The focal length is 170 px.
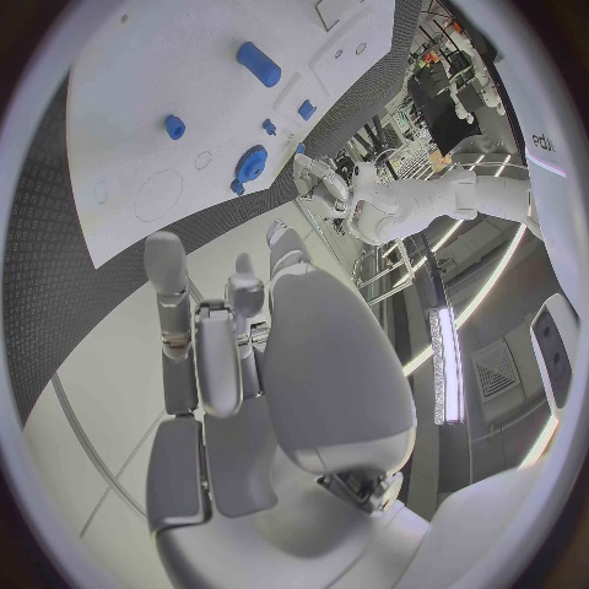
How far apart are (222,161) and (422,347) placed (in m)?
2.71

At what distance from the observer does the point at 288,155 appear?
1.116ft

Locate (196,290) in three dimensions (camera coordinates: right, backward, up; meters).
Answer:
(-0.582, -0.958, 0.023)

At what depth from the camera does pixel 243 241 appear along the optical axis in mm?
1202

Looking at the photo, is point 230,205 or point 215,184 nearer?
point 215,184

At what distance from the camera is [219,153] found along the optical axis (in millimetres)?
181

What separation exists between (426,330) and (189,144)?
2837 millimetres

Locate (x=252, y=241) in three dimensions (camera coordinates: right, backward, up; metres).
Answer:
(-0.284, -1.240, 0.333)

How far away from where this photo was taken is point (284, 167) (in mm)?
389

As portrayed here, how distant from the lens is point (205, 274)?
1.02m

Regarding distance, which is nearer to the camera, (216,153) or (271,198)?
(216,153)

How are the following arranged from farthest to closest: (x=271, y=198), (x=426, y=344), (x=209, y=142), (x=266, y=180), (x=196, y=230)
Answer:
(x=426, y=344) > (x=271, y=198) > (x=266, y=180) > (x=196, y=230) > (x=209, y=142)

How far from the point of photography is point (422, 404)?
1.61m

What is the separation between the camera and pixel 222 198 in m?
0.28

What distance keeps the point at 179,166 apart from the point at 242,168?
11.1cm

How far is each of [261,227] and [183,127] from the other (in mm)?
1229

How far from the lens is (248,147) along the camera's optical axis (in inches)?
8.52

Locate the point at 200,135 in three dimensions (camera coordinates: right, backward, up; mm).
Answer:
(-96, -133, 138)

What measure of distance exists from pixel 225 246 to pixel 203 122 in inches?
42.27

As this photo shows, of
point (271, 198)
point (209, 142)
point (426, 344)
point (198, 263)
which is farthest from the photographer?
point (426, 344)

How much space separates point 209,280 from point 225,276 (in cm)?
11.2

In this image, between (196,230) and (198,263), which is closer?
(196,230)

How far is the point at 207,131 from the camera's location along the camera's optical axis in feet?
0.45
